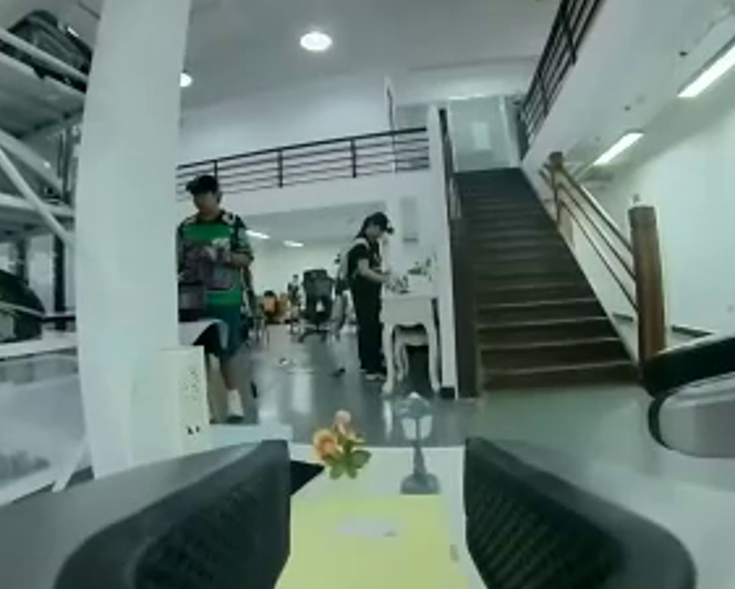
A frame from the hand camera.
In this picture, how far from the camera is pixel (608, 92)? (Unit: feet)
10.4 ft.
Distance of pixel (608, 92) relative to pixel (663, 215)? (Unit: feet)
5.7 ft.
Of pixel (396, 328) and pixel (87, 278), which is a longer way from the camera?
Pixel (396, 328).
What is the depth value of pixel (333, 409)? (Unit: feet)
9.3 ft.
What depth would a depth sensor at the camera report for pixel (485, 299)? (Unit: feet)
12.0 ft.
